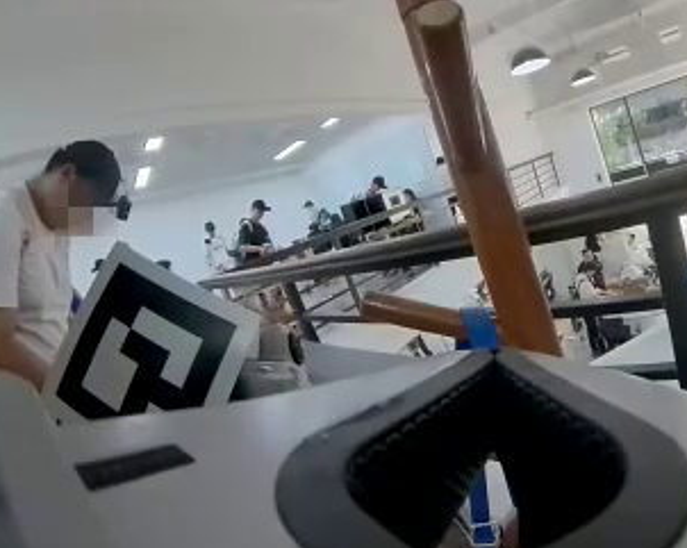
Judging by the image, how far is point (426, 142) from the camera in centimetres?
477.8

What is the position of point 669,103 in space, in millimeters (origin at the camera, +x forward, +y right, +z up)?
(3381, 5210, 2693)

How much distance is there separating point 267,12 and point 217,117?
125.7 centimetres

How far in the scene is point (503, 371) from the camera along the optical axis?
0.09 metres

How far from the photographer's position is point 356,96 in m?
4.08

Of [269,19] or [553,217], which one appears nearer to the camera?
[553,217]

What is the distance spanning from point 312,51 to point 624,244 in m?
6.59

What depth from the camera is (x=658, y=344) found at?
1633mm

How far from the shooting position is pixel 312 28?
355.1 centimetres

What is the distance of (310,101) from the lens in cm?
386.9

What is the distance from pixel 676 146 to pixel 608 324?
11.587 ft

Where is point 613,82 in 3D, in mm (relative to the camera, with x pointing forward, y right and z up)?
(3980, 4442, 3244)

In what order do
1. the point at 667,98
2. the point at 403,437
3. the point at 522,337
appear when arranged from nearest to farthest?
the point at 403,437 → the point at 522,337 → the point at 667,98

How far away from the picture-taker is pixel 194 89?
10.949 feet

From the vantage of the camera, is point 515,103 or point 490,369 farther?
point 515,103

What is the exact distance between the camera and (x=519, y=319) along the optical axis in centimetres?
17.9

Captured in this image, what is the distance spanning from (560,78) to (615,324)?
14.646 feet
